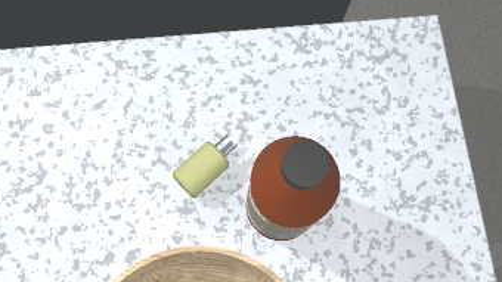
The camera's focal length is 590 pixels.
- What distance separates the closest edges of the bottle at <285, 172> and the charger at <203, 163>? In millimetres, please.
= 27
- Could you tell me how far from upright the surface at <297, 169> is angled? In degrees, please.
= 90
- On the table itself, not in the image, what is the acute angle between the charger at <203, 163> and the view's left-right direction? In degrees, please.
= 44
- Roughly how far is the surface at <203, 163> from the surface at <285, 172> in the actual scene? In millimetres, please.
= 173
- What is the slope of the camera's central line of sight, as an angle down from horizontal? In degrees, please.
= 76
